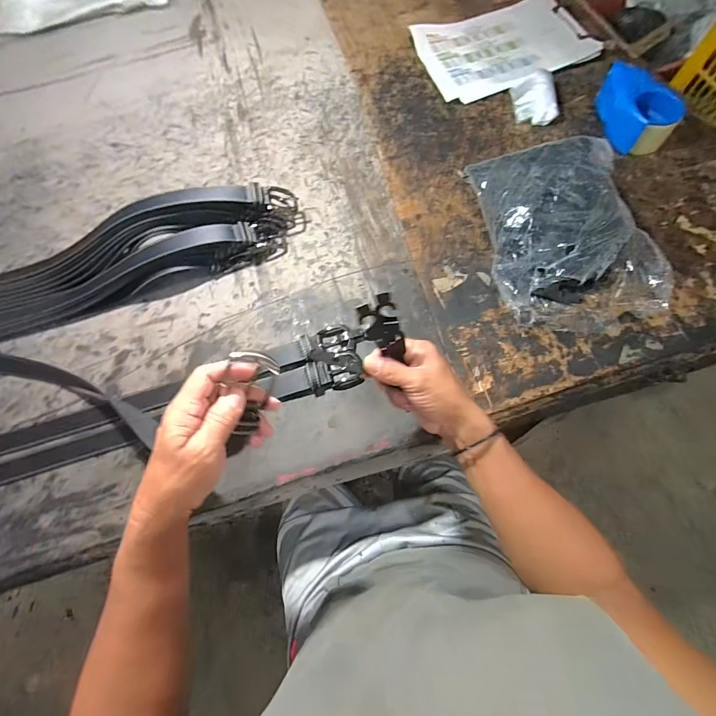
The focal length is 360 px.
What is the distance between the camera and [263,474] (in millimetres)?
482

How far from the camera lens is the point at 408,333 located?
53.9cm

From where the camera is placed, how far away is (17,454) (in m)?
0.51

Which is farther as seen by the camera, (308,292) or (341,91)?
(341,91)

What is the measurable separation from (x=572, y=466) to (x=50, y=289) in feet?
4.72

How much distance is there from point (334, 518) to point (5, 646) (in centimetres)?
122.1

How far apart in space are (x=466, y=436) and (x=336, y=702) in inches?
9.29

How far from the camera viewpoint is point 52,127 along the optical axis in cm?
73.2

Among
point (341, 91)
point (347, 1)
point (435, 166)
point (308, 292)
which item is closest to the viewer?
point (308, 292)

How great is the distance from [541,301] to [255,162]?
557mm

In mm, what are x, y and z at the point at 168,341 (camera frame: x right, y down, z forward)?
(-294, -25, 564)

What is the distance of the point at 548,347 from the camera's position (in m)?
0.51

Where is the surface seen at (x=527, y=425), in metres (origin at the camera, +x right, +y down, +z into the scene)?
(0.421, 0.167, 0.905)

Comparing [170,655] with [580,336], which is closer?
[170,655]

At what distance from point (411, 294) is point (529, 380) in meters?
0.21

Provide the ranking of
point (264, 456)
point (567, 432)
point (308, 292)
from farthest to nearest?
point (567, 432) > point (308, 292) > point (264, 456)

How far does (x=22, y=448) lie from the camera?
0.51 metres

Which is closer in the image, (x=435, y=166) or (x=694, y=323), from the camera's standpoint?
(x=694, y=323)

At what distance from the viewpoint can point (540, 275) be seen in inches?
17.82

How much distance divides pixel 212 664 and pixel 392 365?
1.11m

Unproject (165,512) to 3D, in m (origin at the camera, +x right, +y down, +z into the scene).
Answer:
(-0.148, 0.119, 0.280)

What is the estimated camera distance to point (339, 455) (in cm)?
48.2

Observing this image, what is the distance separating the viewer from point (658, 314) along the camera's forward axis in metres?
0.51
